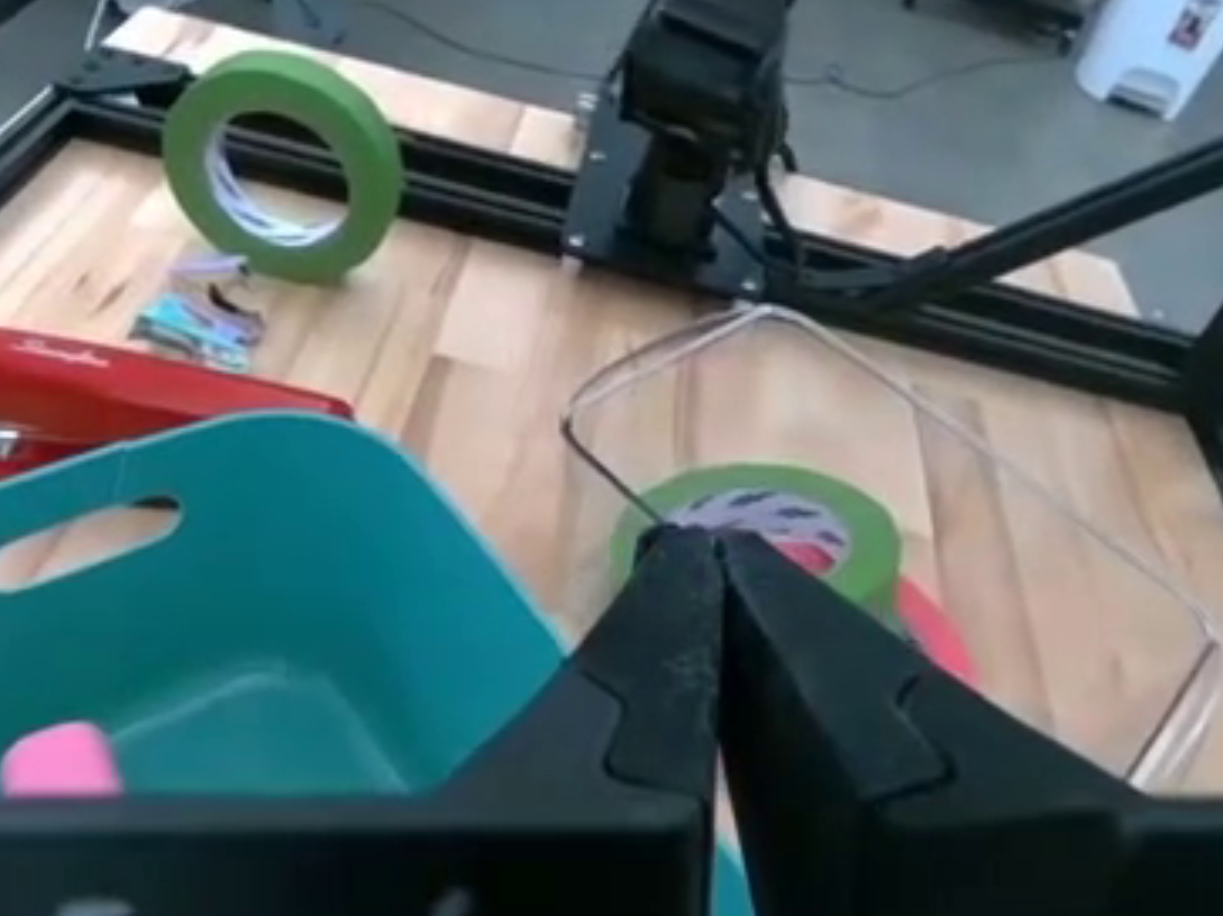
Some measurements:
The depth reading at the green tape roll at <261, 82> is 0.531 metres.
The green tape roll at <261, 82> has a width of 0.118 metres.
